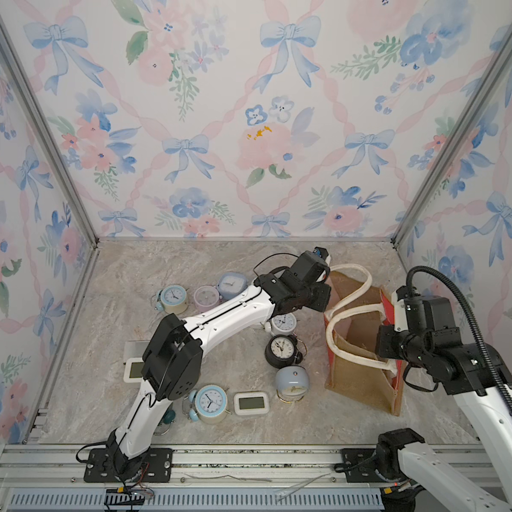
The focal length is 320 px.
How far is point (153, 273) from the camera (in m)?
1.136
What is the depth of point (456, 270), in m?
0.966
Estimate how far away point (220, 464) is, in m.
0.776
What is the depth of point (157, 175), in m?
1.061
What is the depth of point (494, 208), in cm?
82.6
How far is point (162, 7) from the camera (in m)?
0.730
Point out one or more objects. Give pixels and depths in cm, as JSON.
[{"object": "aluminium front rail frame", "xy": [209, 469], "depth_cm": 76.4}]
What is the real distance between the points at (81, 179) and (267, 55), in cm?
68.6
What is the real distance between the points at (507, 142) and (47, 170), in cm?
126.2
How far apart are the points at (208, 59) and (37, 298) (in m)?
0.799
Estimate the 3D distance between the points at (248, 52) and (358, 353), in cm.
77.4
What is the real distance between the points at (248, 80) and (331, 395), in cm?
87.9
